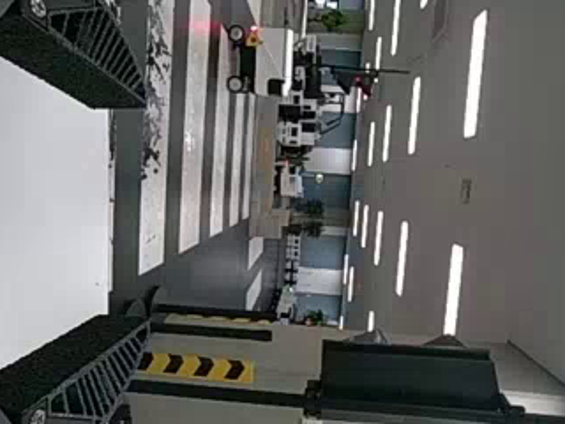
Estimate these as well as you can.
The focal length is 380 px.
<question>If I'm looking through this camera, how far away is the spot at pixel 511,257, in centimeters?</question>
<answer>Roughly 300.1 centimeters</answer>
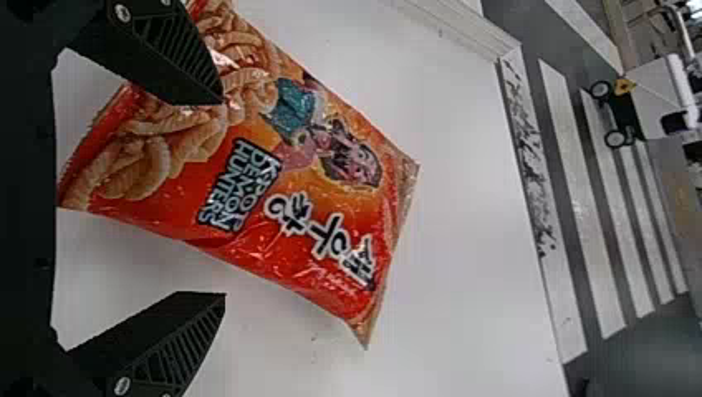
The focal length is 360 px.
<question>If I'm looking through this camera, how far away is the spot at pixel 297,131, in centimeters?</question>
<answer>Roughly 22.5 centimeters</answer>
